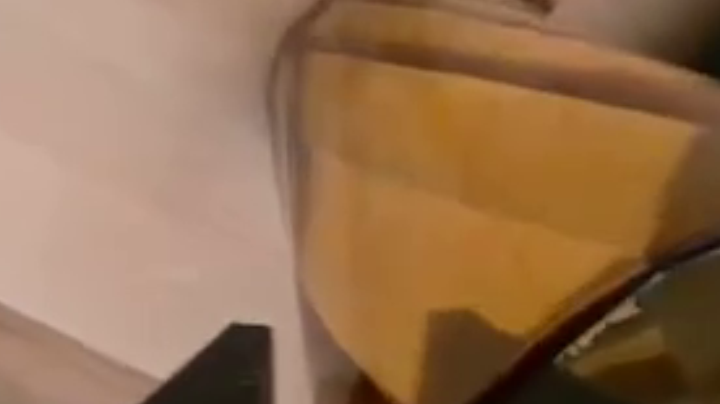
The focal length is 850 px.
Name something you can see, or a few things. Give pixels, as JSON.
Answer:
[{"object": "translucent amber glass tumbler", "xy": [632, 324]}]

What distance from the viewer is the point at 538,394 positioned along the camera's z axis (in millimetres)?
84

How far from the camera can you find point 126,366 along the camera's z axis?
0.795 ft

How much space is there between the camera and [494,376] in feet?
0.29

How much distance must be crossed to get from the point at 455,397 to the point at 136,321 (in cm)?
16.6

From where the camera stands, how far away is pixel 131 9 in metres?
0.20

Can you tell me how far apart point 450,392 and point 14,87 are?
0.15 m

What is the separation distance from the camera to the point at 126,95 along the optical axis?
8.20 inches

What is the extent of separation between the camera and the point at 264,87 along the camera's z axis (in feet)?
0.71

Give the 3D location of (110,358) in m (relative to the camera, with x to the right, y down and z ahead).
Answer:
(-0.073, 0.046, 0.240)

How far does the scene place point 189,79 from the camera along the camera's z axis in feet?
0.69

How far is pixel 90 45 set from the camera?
20.1 centimetres

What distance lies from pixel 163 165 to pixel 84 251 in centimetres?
3.3

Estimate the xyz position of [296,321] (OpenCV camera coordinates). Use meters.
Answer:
(-0.020, 0.036, 0.250)

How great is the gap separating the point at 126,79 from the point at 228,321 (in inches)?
3.07
